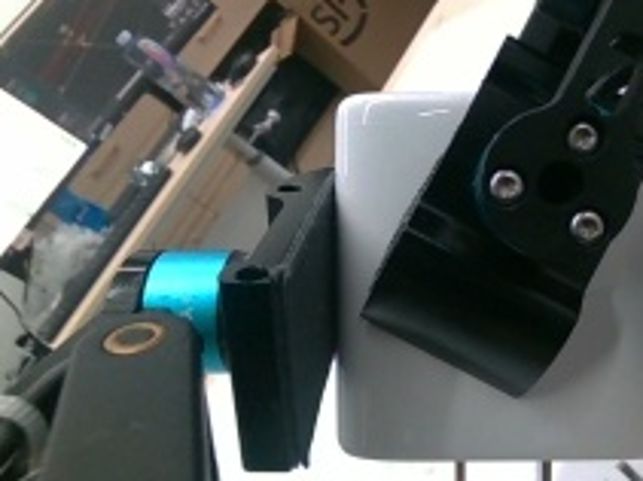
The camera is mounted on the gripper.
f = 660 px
<question>Going by depth from the camera, is the spot at (638, 339) the nearer one relative to the spot at (303, 111)? Write 1 for yes and 0 for no.</question>
<answer>1</answer>
<question>How far back from the lens is the spot at (31, 232)?</question>
<answer>169.7 cm.</answer>
<question>How far away from the viewer does the spot at (388, 385) sit?</question>
<answer>9.1 cm.</answer>
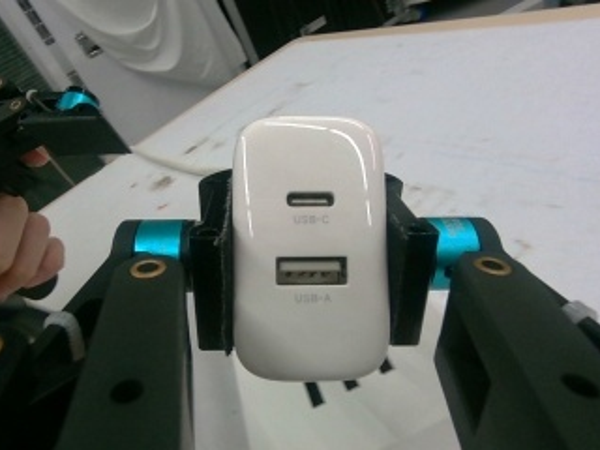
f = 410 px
<question>Going by depth from the camera, is the spot at (100, 175) the nearer one relative to the spot at (366, 160)? Write 1 for yes and 0 for no.</question>
<answer>0</answer>
<question>How far back from the lens is the spot at (297, 137)?</question>
<answer>9.3 cm.</answer>
<question>How far away from the viewer does the spot at (222, 212) sit?</question>
<answer>9.2 cm.</answer>
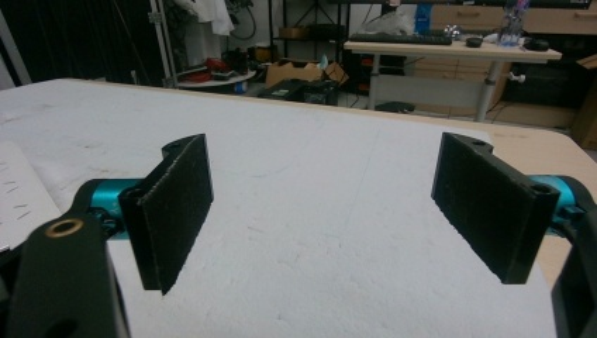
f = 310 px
<question>Going by depth from the camera, is the spot at (120, 172) the nearer one relative to the spot at (306, 278)? Write 1 for yes and 0 for no.</question>
<answer>0</answer>
<question>How far back from the lens is the spot at (561, 230)?</question>
<answer>7.5 cm.</answer>
<question>How far away from the viewer does the spot at (117, 231) sit?</question>
<answer>7.8 cm.</answer>
